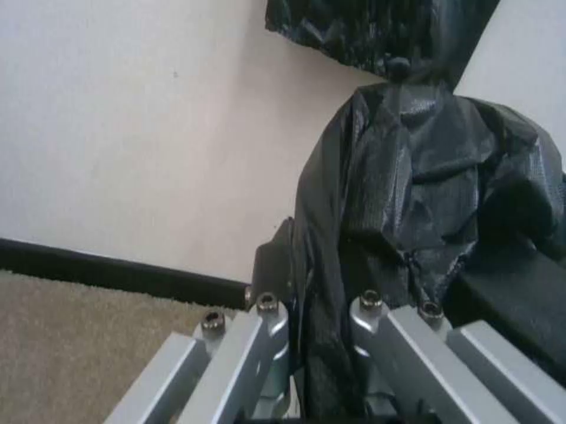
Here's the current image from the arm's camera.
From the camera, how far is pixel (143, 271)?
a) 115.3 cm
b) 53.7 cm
b) 53.7 cm
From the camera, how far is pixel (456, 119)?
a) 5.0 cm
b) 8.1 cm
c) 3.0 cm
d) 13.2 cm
d) 13.2 cm
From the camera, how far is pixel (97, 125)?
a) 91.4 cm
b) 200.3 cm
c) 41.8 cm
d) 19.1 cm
c) 41.8 cm
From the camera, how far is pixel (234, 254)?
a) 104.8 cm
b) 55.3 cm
b) 55.3 cm
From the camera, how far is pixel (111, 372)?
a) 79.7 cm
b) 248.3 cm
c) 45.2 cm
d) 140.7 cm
c) 45.2 cm
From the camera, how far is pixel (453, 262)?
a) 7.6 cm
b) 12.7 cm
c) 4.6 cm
b) 12.7 cm
